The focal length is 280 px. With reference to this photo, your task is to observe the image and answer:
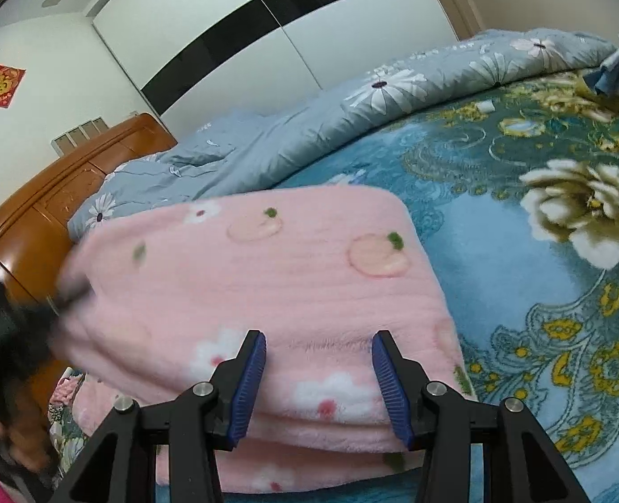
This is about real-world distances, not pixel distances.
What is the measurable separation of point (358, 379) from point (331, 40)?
1.860 m

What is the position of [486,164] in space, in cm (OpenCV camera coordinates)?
(21.4, -10.9, 27.1)

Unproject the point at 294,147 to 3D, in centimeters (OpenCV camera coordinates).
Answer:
(-3.4, -23.3, 58.3)

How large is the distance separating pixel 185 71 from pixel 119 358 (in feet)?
6.560

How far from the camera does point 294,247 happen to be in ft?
0.545

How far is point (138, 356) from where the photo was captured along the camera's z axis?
12.0 cm

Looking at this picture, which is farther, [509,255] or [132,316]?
[509,255]

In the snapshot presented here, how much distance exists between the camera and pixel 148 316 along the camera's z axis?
14.1 centimetres

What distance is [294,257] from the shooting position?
16.0 cm

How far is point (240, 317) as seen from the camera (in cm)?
13.5

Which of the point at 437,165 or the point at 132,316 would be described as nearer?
the point at 132,316

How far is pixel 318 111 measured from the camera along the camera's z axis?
66.4cm

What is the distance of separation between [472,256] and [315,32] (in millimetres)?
1775

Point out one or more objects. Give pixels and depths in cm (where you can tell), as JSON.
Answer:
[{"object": "bedspread", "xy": [541, 317], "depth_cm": 12.9}, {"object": "pink garment", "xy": [273, 282], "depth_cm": 15.0}, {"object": "headboard", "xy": [50, 209]}, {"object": "bed", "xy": [518, 272], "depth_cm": 16.1}]

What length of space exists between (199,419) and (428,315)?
0.108 meters

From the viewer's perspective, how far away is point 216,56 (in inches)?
54.91

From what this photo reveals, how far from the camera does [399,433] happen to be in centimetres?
6.8

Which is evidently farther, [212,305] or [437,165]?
[437,165]
